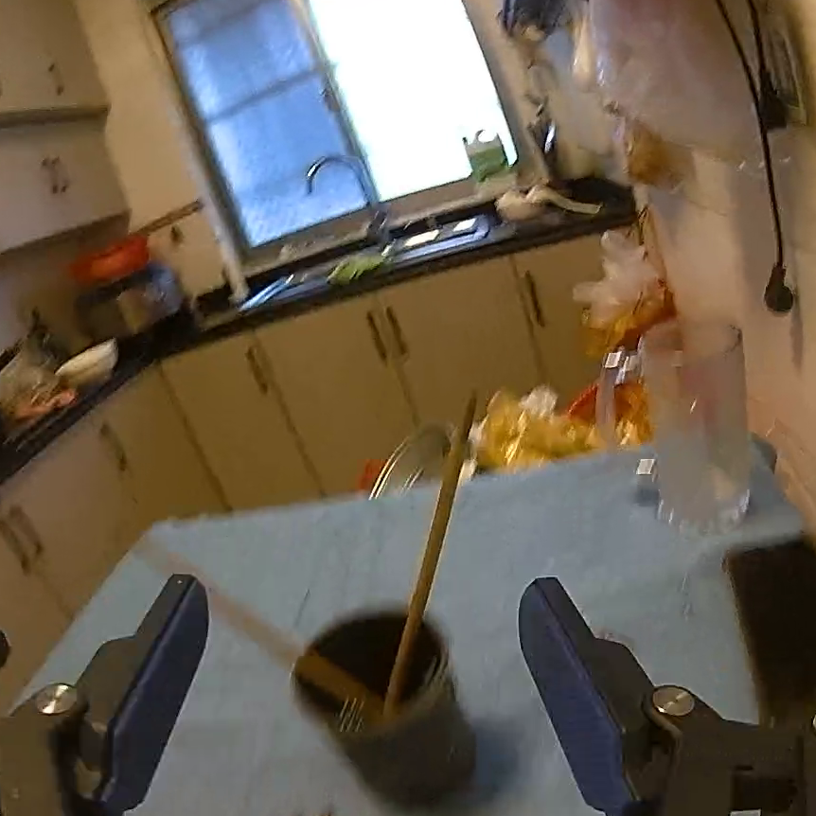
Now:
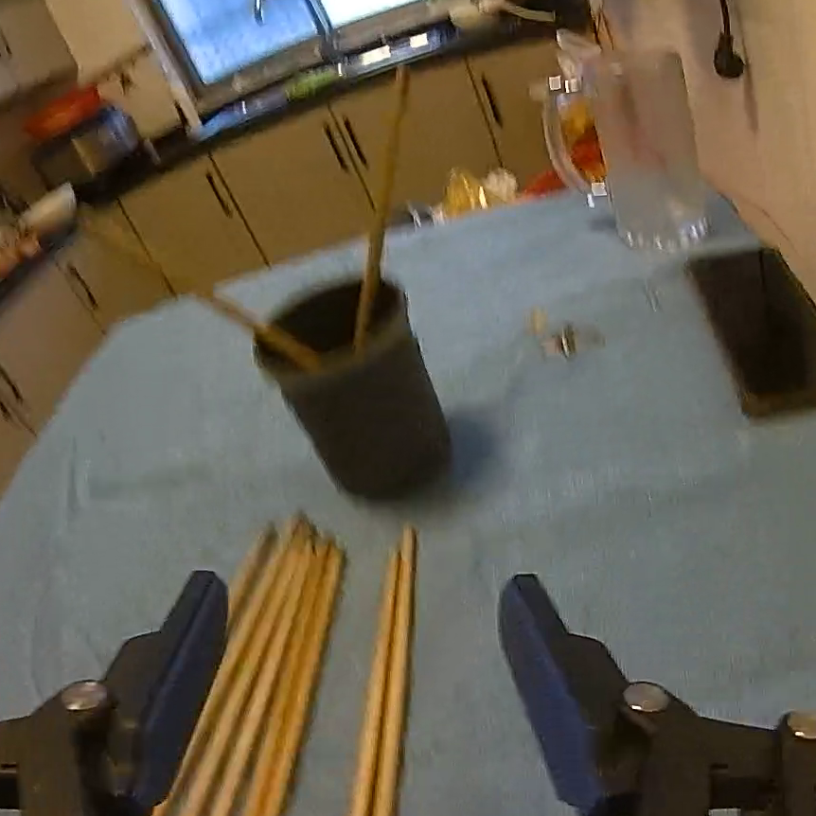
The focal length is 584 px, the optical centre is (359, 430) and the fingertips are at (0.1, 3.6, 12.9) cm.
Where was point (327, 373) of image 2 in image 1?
[362, 733]
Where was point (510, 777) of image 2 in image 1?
out of view
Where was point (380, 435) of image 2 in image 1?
[407, 756]
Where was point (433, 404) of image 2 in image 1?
[463, 734]
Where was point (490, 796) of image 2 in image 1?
out of view
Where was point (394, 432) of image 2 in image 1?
[421, 756]
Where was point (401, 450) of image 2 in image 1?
[427, 771]
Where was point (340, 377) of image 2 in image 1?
[374, 737]
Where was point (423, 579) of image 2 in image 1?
out of view
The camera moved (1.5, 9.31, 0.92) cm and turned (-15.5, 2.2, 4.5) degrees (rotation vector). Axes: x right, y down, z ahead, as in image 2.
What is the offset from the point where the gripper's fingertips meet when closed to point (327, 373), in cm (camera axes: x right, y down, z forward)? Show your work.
Match in image 1: (362, 733)
Lens distortion: too large to triangulate
Depth ≈ 26.0 cm
Right of the camera = (x − centre x) × depth ÷ focal length = (327 − 359) × 26.0 ÷ 584 = -1.4 cm
Down from the camera = (y − centre y) × depth ÷ focal length = (373 − 430) × 26.0 ÷ 584 = -2.5 cm
From the fingertips = (right, down, depth) − fingertips = (-1.4, -2.5, 26.0) − (0.1, 3.6, 12.9) = (-1.5, -6.1, 13.1) cm
If I closed now, would that point be between the fingertips? no
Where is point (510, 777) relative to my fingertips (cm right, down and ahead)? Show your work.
Match in image 1: out of view, so can't triangulate
Depth ≈ 18.9 cm
Right of the camera ≈ 5.8 cm
Down from the camera ≈ 13.2 cm
From the fingertips = (right, down, depth) − fingertips = (5.8, 13.2, 18.9) − (0.1, 3.6, 12.9) = (5.7, 9.6, 6.0) cm
If I closed now, would that point be between the fingertips? no
